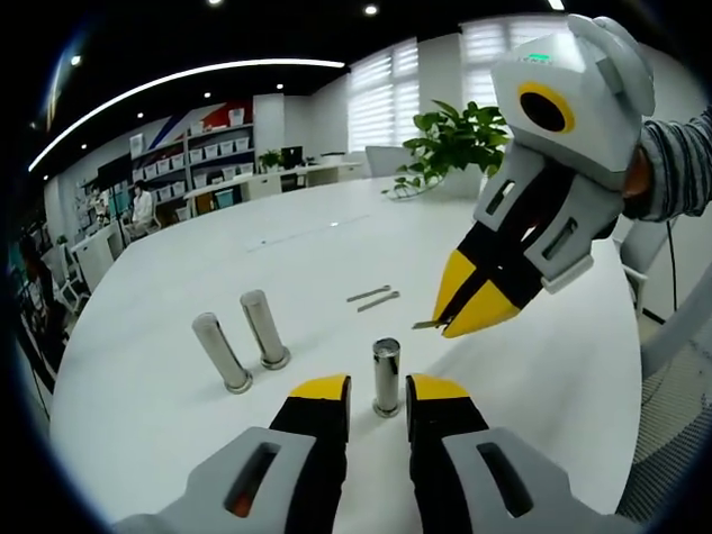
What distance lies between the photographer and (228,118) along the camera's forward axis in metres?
3.842

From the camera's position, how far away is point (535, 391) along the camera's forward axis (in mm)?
125

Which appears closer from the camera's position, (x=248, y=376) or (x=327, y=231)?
(x=248, y=376)

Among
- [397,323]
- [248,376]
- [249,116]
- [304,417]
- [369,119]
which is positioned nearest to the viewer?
[304,417]

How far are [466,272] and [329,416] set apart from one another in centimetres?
10.5

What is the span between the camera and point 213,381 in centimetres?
15.9

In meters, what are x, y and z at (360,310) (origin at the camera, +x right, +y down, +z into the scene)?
(0.004, 0.045, 0.240)

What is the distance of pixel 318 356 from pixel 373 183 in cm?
100.3

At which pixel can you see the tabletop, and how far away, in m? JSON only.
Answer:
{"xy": [279, 267], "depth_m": 0.341}

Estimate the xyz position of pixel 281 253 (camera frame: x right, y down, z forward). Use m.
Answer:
(-0.124, -0.023, 0.386)

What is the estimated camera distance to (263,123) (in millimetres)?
4293

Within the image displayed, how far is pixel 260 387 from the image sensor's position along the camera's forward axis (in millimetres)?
158

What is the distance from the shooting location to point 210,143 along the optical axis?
3.764 m

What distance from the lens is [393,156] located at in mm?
1341

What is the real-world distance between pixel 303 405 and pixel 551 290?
123 mm

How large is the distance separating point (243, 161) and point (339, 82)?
2.556m

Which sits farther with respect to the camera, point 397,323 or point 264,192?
point 264,192

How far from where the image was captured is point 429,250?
0.364 m
